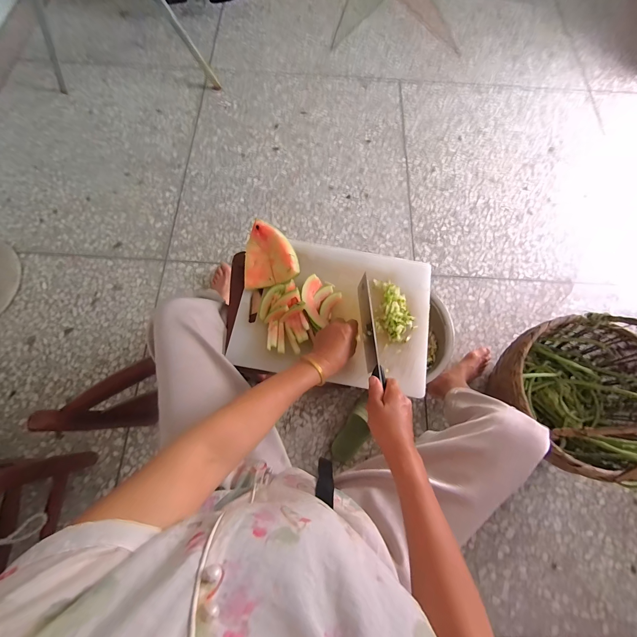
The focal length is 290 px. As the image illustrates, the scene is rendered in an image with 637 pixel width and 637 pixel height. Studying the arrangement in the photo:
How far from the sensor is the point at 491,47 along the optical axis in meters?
1.567

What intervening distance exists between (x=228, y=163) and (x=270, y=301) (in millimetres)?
969

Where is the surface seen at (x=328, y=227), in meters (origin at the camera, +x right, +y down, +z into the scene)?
(0.042, -0.362, 1.153)

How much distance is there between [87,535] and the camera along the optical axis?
206 millimetres

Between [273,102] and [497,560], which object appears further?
[273,102]

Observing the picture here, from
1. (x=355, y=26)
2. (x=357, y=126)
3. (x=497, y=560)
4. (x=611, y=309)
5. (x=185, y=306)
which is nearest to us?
(x=185, y=306)

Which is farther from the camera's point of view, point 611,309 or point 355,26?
point 355,26

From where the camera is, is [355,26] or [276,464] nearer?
[276,464]

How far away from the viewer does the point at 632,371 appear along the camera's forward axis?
0.797 meters

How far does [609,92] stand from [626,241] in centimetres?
94.8

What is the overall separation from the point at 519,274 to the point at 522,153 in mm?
643

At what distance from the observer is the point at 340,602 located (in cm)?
19.9

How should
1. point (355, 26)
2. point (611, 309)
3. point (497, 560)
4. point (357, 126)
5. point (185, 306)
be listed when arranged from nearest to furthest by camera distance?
point (185, 306)
point (497, 560)
point (611, 309)
point (357, 126)
point (355, 26)

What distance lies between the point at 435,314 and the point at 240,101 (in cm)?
133.7

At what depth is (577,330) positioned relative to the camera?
838mm

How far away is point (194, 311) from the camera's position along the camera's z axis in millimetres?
542

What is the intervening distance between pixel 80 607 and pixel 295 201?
1.212 meters

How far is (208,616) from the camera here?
0.174 meters

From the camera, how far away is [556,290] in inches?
43.38

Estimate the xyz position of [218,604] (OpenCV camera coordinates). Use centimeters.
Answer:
(-6.3, 18.1, 18.3)

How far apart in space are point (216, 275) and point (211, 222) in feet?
0.872

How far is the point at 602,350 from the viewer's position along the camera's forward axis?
83.4 cm

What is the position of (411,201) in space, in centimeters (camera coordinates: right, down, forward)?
(38.8, -48.8, 120.0)
